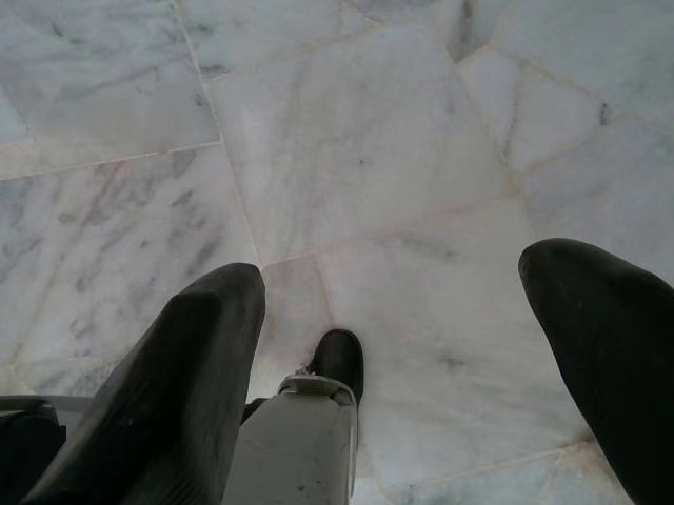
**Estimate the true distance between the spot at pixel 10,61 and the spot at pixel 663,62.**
roughly 109.2 centimeters

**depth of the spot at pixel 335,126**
It's roughly 67.2 centimeters from the lens.

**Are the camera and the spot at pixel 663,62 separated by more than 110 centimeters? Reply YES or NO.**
NO.

